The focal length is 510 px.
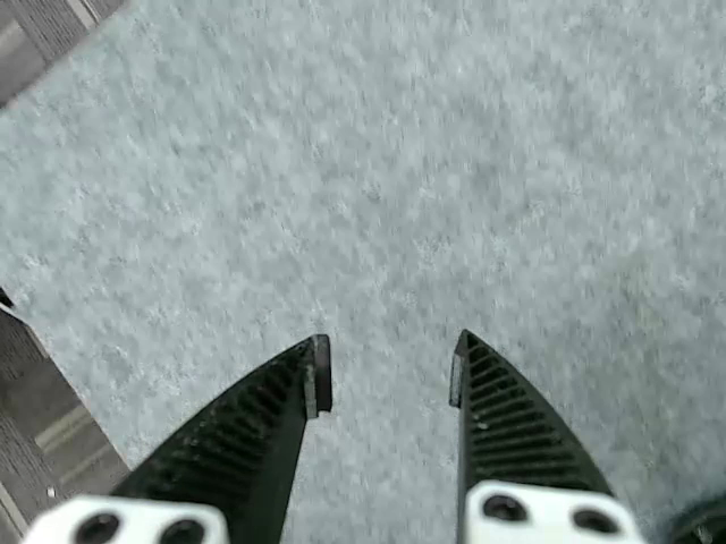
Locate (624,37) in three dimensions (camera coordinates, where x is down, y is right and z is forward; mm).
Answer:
(-97, 116, 219)

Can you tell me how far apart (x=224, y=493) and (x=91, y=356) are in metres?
0.212

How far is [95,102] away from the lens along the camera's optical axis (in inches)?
10.06

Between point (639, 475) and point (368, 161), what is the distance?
18.5cm

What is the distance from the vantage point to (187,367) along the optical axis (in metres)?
0.256

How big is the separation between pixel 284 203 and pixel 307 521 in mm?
155

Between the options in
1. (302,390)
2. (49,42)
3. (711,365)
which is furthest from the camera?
(49,42)

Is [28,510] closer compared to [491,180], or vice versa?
[491,180]

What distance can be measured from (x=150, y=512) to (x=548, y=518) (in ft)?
0.180

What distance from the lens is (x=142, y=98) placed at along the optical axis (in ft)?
0.826

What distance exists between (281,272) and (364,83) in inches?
3.77

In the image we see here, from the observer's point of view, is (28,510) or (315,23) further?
(28,510)

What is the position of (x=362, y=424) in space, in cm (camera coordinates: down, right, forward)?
(7.5, 0.6, 24.6)

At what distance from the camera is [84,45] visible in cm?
25.5

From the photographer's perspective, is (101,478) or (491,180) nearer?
(491,180)

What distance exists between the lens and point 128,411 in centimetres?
26.2

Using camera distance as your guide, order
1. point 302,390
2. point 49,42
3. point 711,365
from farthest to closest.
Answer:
1. point 49,42
2. point 711,365
3. point 302,390

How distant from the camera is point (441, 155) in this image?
233 mm

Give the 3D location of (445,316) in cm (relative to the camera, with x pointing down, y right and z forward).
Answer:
(2.3, 4.4, 23.7)

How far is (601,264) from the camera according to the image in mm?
226

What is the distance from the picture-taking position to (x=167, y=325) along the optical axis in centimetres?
25.7

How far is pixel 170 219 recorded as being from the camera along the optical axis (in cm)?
25.3

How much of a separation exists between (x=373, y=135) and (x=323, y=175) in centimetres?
2.9
